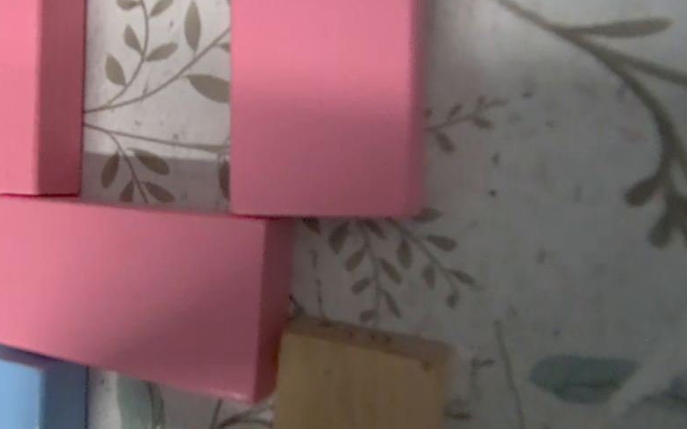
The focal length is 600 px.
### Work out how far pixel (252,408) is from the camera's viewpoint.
Around 11.2 cm.

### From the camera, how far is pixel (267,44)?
Roughly 9.5 cm from the viewpoint.

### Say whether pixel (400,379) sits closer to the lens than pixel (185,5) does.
Yes

